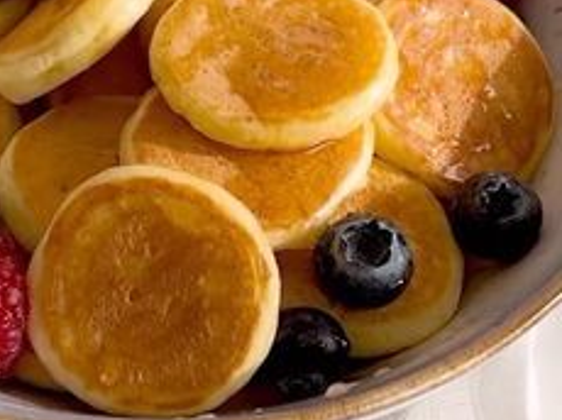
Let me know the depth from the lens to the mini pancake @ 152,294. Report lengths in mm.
Looks like 434 millimeters.
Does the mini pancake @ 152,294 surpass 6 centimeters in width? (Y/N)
N
